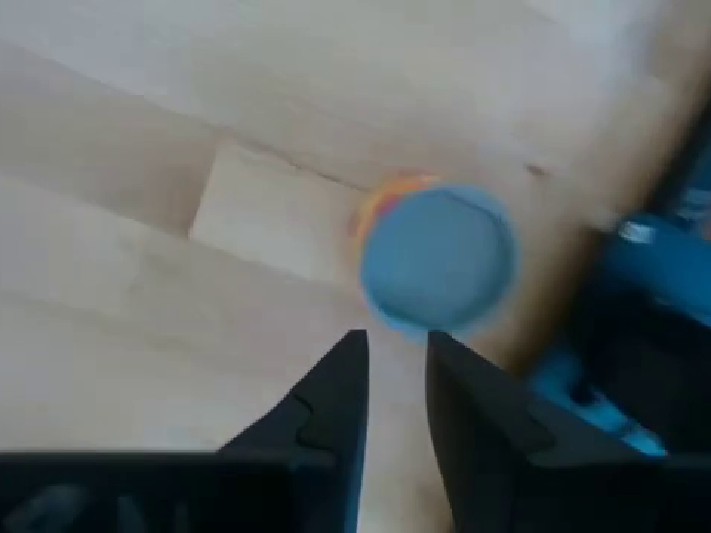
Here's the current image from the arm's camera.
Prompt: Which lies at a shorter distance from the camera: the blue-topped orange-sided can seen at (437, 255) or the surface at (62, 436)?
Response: The blue-topped orange-sided can seen at (437, 255).

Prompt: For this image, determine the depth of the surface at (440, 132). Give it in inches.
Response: Roughly 8.1 inches.

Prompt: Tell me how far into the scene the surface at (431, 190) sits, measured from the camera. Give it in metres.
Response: Roughly 0.182 metres.

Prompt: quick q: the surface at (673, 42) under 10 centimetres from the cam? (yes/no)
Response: No.

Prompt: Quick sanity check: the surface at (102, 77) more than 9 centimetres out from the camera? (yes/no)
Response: Yes.

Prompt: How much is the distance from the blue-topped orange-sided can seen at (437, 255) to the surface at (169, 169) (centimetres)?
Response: Roughly 11.4 centimetres.

